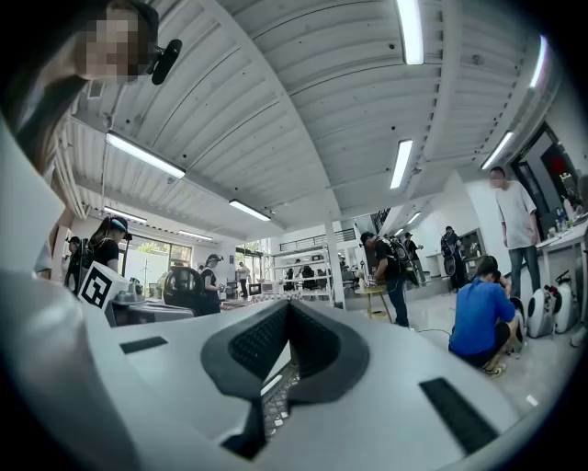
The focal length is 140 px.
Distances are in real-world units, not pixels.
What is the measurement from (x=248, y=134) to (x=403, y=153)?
2.136 meters

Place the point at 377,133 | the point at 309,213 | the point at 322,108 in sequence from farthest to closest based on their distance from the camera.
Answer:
the point at 309,213 > the point at 377,133 > the point at 322,108

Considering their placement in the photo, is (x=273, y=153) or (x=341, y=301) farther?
(x=341, y=301)

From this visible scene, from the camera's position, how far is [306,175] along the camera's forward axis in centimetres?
250.1

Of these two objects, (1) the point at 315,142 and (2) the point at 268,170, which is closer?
(1) the point at 315,142

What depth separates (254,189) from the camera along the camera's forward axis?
9.120ft

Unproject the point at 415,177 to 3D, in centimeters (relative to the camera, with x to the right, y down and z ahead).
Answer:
(272.6, -123.3, 235.3)

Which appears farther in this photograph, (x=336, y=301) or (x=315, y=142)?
(x=336, y=301)

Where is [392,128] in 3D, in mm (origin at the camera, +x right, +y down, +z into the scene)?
(1472, -1535, 1485)

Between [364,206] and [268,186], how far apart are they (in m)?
2.756

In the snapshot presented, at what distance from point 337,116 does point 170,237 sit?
619.2cm

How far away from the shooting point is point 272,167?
224.8cm

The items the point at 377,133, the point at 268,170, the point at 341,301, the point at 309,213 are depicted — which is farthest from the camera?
the point at 309,213

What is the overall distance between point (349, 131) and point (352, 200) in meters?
2.096

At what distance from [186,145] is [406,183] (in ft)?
14.820

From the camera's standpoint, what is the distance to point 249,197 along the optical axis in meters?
3.009

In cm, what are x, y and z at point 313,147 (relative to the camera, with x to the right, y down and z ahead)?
(28.8, -116.1, 171.1)

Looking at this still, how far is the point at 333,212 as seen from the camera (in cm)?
398.6

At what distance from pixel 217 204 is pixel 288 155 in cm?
214.3

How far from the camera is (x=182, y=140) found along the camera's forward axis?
4.644ft

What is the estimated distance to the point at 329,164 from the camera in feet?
7.389

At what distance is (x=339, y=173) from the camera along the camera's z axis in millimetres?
2483

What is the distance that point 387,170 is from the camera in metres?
2.355
